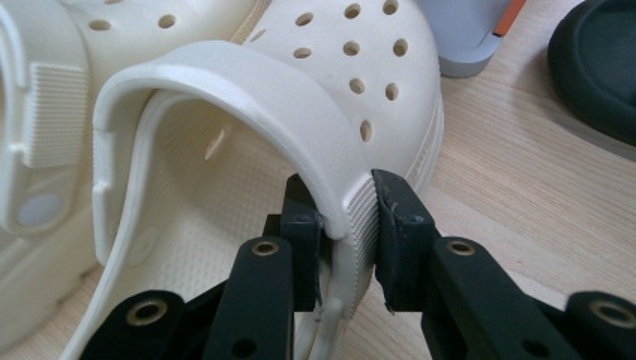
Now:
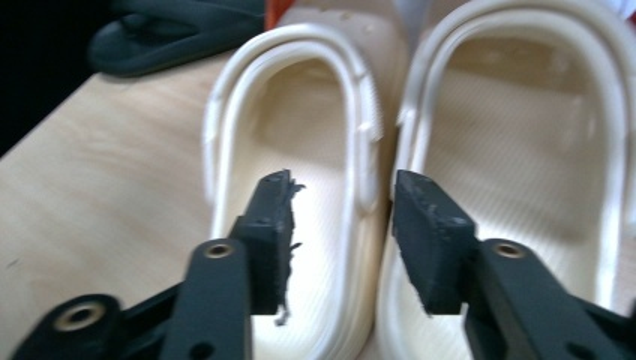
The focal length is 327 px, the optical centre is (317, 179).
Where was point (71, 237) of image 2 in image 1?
out of view
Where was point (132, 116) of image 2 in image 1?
out of view
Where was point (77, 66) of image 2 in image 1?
out of view
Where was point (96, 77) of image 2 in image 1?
out of view
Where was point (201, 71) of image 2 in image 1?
out of view
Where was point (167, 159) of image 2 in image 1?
out of view
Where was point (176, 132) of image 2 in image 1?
out of view
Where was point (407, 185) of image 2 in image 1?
on the gripper
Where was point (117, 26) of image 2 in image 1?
out of view
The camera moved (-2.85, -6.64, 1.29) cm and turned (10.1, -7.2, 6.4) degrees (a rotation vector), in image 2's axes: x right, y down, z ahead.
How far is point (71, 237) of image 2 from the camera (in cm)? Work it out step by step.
In image 1: out of view, so can't triangulate
Depth: about 26.6 cm
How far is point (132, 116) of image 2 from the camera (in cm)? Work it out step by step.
In image 1: out of view, so can't triangulate
Depth: about 33.1 cm
